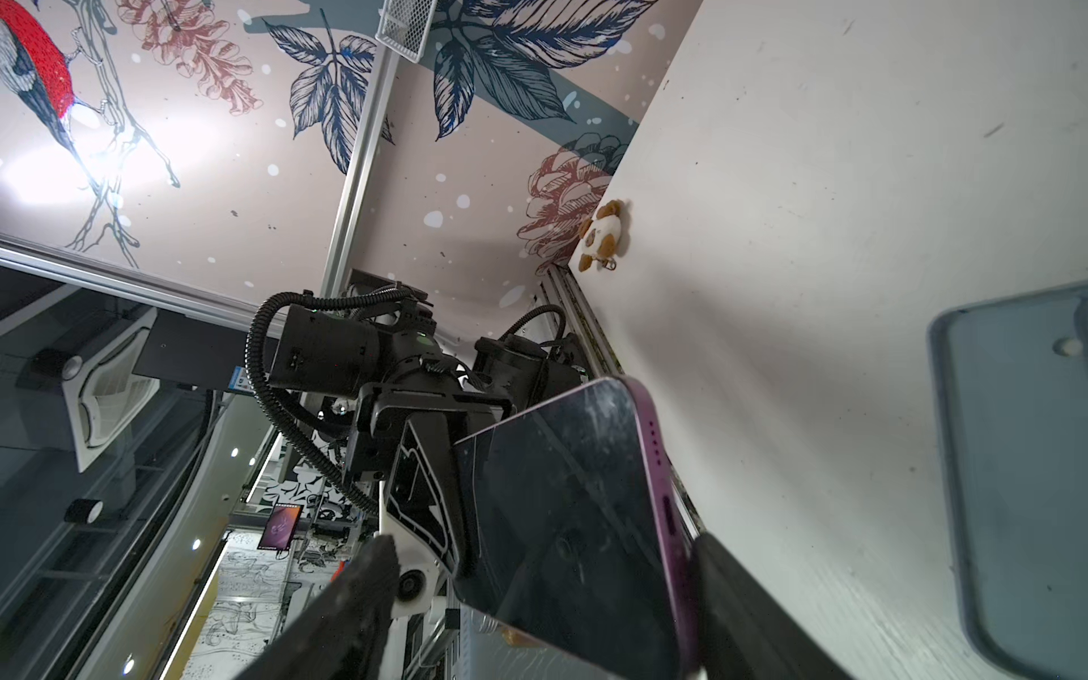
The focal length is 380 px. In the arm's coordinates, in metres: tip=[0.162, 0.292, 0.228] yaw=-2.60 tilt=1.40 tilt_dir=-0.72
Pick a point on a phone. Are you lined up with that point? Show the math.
Phone: pixel (576, 551)
Where the gripper would land, going straight down: (600, 562)
Error right in the image: about -0.011 m
Error up in the image: about 0.005 m
Image right, in the arm's axes = (cos(yaw), sin(yaw)) = (cos(-2.60), sin(-2.60)) = (-0.857, -0.516)
Image up, in the arm's axes = (-sin(yaw), cos(yaw)) = (0.516, -0.857)
Move = error right * image right + error up * image up = -0.011 * (-0.857, -0.516) + 0.005 * (0.516, -0.857) = (0.012, 0.001) m
Goal = tip + move = (0.162, 0.292) + (0.012, 0.001) = (0.174, 0.293) m
Length of the move = sqrt(0.012^2 + 0.001^2) = 0.012 m
Lined up (within 0.02 m)? 0.012 < 0.02, so yes
